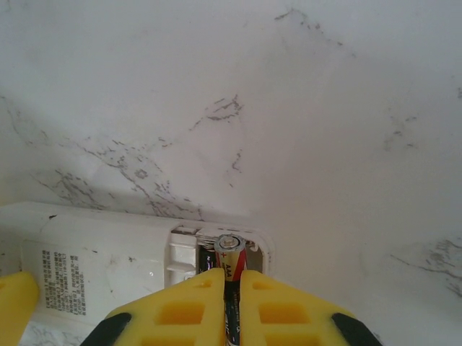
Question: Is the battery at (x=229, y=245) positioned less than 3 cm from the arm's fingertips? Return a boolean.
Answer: true

